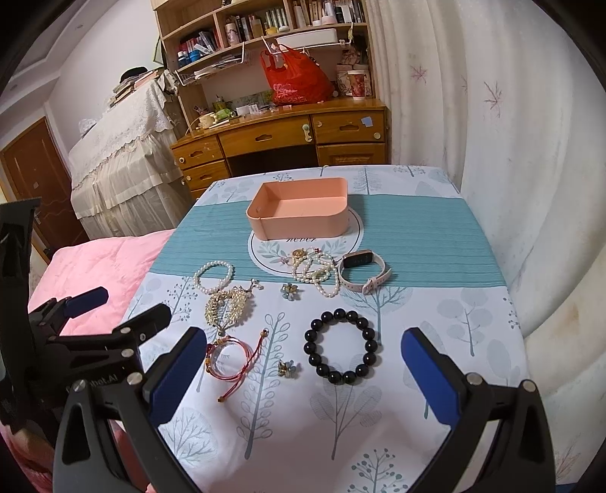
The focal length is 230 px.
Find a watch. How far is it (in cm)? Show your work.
Pixel: (363, 257)
Opposite edges: (347, 253), (376, 288)
Apparent span = √((376 - 347)² + (288 - 253)²) = 45 px
Physical span ≈ 6.3 cm
Depth = focal length · physical span / apparent span = 230 · 6.3 / 45 = 32.2 cm
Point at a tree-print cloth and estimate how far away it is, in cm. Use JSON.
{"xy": [302, 434], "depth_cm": 19.3}
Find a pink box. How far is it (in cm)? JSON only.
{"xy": [297, 208], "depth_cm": 45.8}
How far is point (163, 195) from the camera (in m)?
1.223
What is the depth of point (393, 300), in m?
0.283
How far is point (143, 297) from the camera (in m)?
0.371
